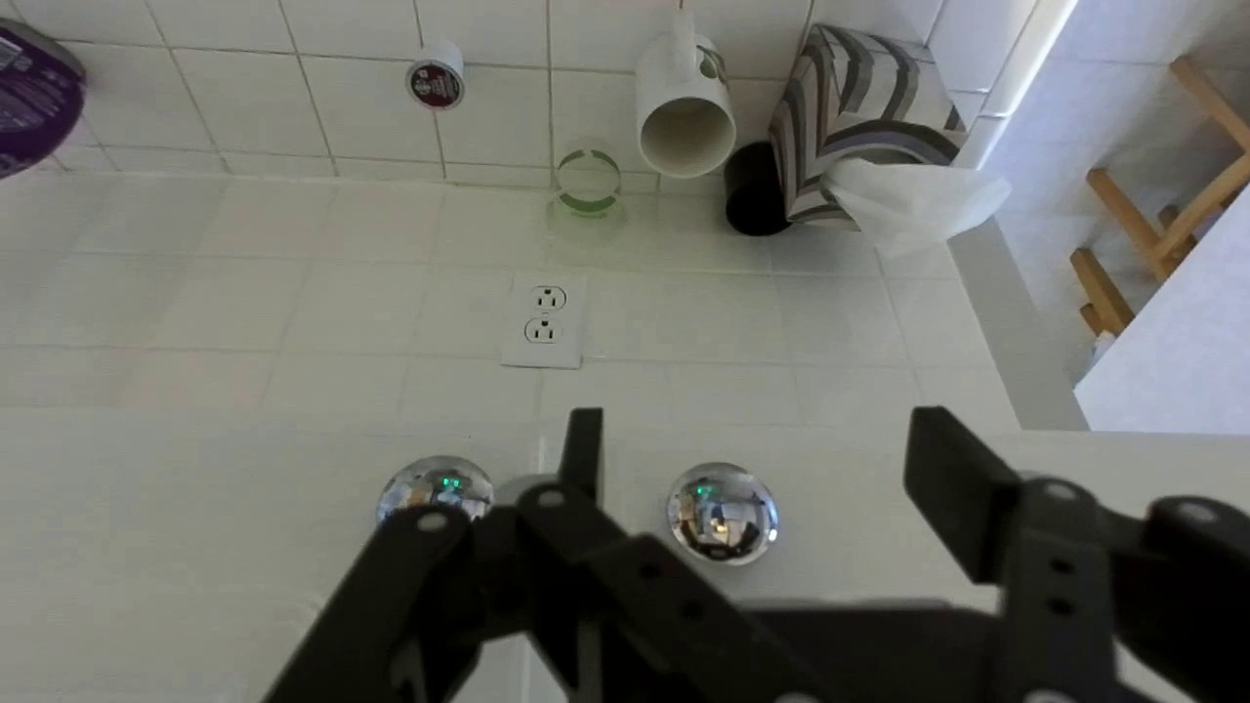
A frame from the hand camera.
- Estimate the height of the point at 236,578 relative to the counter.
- approximately 0.529 m
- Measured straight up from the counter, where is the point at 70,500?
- approximately 0.506 m
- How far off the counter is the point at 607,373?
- approximately 0.237 m
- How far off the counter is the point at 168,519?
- approximately 0.512 m
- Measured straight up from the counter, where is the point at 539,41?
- approximately 0.000 m
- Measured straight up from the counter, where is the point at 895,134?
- approximately 0.133 m
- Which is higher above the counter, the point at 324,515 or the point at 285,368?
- the point at 324,515
